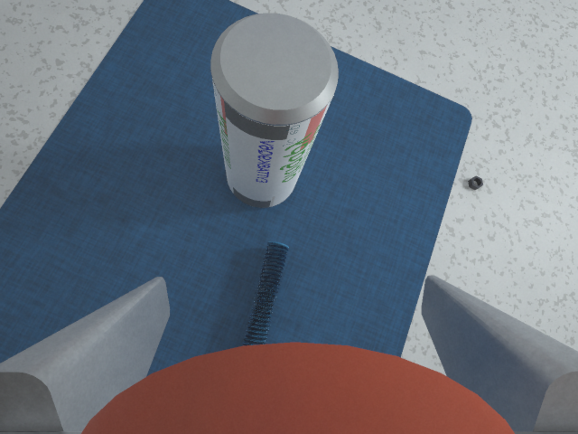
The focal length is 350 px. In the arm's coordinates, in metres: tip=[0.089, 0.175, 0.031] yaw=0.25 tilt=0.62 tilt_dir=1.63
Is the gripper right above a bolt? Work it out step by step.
Bolt: at (266, 293)
Spot straight below the gripper: (270, 299)
Gap right in the picture ~ -0.002 m
Gap up in the picture ~ 0.005 m
Picture right, in the arm's axes = (cos(yaw), sin(yaw)) = (cos(0.25), sin(0.25)) = (0.969, 0.247)
Picture up, in the arm's axes = (-sin(yaw), cos(yaw)) = (-0.247, 0.969)
Move = gap right * picture right + gap up * picture up = -0.002 * (0.969, 0.247) + 0.005 * (-0.247, 0.969) = (-0.003, 0.004) m
New position = tip + move = (0.089, 0.175) + (-0.003, 0.004) = (0.086, 0.179) m
Distance to move = sqrt((-0.003)**2 + 0.004**2) = 0.005 m
Lined up (within 0.02 m)? 0.005 < 0.02, so yes
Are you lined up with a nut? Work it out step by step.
Nut: at (477, 181)
Spot straight below the gripper: (270, 299)
Gap right in the picture ~ 0.174 m
Gap up in the picture ~ 0.096 m
Picture right, in the arm's axes = (cos(yaw), sin(yaw)) = (cos(0.25), sin(0.25)) = (0.969, 0.247)
Picture up, in the arm's axes = (-sin(yaw), cos(yaw)) = (-0.247, 0.969)
Move = gap right * picture right + gap up * picture up = 0.174 * (0.969, 0.247) + 0.096 * (-0.247, 0.969) = (0.145, 0.136) m
New position = tip + move = (0.089, 0.175) + (0.145, 0.136) = (0.234, 0.311) m
Distance to move = sqrt(0.145**2 + 0.136**2) = 0.199 m
Lined up (within 0.02 m)? 0.199 >= 0.02, so no
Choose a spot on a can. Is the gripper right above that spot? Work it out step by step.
Can: at (270, 102)
Spot straight below the gripper: (270, 299)
Gap right in the picture ~ -0.008 m
Gap up in the picture ~ 0.073 m
Picture right, in the arm's axes = (cos(yaw), sin(yaw)) = (cos(0.25), sin(0.25)) = (0.969, 0.247)
Picture up, in the arm's axes = (-sin(yaw), cos(yaw)) = (-0.247, 0.969)
Move = gap right * picture right + gap up * picture up = -0.008 * (0.969, 0.247) + 0.073 * (-0.247, 0.969) = (-0.026, 0.069) m
New position = tip + move = (0.089, 0.175) + (-0.026, 0.069) = (0.063, 0.244) m
Distance to move = sqrt((-0.026)**2 + 0.069**2) = 0.074 m
Lined up (within 0.02 m)? 0.074 >= 0.02, so no
